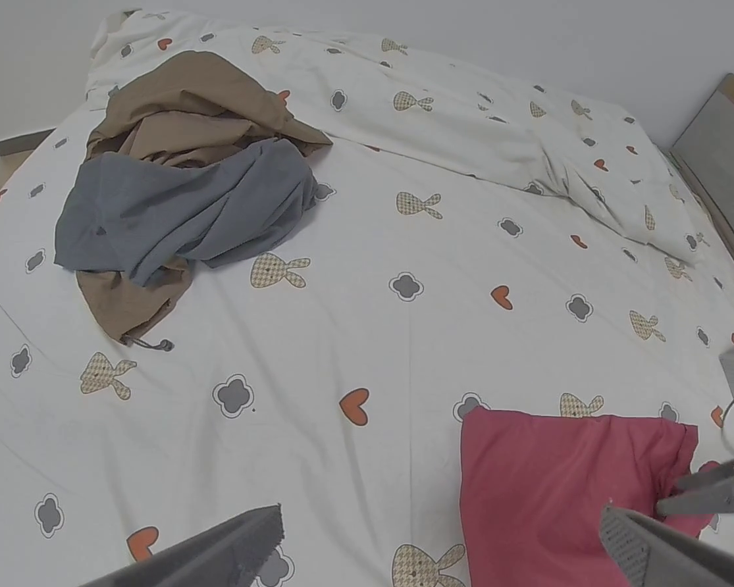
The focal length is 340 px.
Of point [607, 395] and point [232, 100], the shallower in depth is point [607, 395].
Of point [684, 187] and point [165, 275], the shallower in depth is point [165, 275].
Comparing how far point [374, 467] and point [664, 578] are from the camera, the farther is point [374, 467].
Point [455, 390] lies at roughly 15.5 inches from the camera.
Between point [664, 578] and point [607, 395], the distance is 18.4 inches.
